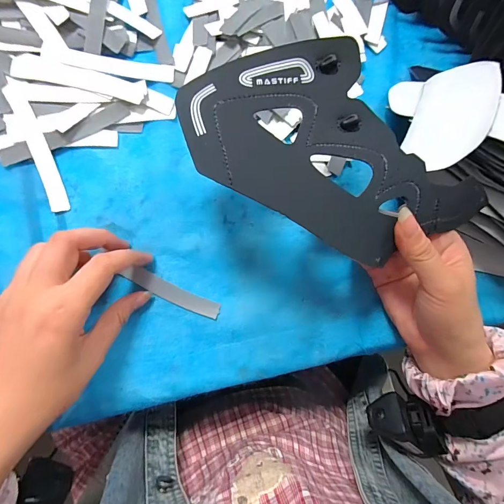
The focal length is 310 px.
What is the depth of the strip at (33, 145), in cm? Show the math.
Edge pixels: (9, 79), (64, 212)
Physical span ≈ 11.4 cm
Apparent span = √((64 - 9)² + (212 - 79)²) = 144 px
Distance from the camera = focal length × physical span / apparent span = 310 × 11.4 / 144 = 24.5 cm
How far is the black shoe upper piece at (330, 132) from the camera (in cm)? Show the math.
Edge pixels: (216, 67), (385, 262)
Physical span ≈ 16.8 cm
Apparent span = √((385 - 216)² + (262 - 67)²) = 258 px
Distance from the camera = focal length × physical span / apparent span = 310 × 16.8 / 258 = 20.2 cm
